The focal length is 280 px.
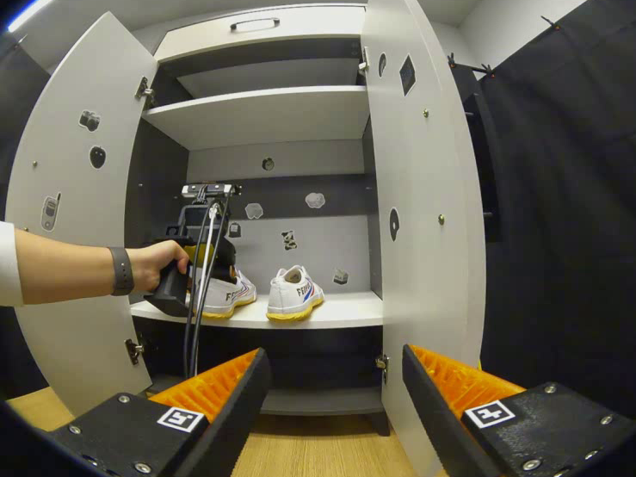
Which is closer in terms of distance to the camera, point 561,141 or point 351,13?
point 351,13

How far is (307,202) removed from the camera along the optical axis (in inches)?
28.51

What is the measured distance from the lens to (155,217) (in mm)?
577

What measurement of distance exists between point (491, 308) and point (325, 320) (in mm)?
713

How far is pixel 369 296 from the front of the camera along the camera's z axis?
2.045 ft

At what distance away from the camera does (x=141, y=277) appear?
28.4 centimetres

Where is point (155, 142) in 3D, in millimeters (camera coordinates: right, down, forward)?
(-395, -252, 541)

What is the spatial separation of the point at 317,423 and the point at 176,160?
2.694ft

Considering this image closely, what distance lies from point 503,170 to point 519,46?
3.602ft

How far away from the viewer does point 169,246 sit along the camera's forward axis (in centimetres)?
32.5

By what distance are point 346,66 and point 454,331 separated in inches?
26.98

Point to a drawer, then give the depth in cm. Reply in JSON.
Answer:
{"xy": [262, 34], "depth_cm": 43.1}

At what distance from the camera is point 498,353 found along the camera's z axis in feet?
2.636

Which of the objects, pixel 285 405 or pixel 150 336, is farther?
pixel 150 336

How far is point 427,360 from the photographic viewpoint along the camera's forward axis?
12.3 centimetres

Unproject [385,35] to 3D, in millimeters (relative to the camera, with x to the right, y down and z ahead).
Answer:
(85, -298, 258)

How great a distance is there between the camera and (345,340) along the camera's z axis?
68.4 cm
